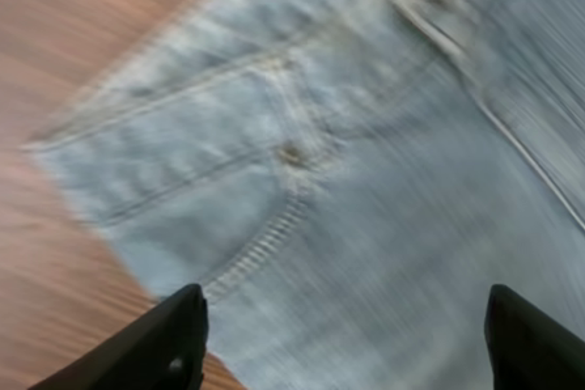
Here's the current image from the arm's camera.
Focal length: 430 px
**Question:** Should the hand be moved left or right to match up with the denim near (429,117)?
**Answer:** Right

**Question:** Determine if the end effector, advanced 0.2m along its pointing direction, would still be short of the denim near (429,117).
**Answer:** No

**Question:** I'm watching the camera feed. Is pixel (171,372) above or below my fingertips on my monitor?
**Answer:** Below

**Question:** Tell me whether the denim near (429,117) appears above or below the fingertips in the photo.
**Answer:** Above

